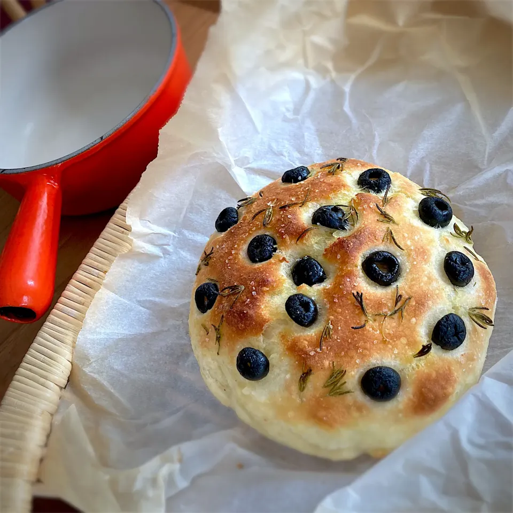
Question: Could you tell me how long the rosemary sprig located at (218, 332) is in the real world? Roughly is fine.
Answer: 1 inch

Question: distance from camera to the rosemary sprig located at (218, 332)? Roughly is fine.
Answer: 17 inches

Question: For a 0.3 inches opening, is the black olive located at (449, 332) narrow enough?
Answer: No

